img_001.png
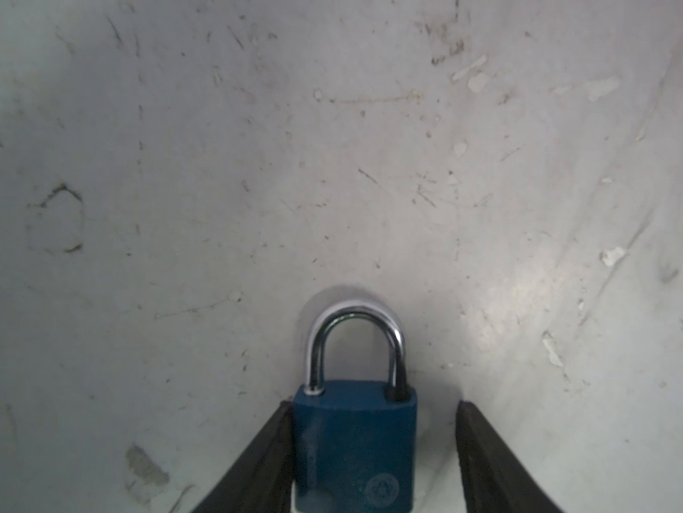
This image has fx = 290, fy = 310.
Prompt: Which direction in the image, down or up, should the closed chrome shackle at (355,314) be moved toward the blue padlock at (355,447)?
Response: down

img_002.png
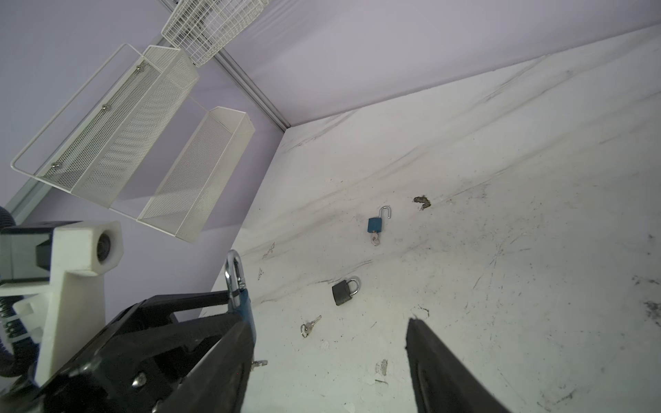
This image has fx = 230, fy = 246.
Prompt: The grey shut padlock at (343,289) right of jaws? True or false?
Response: true

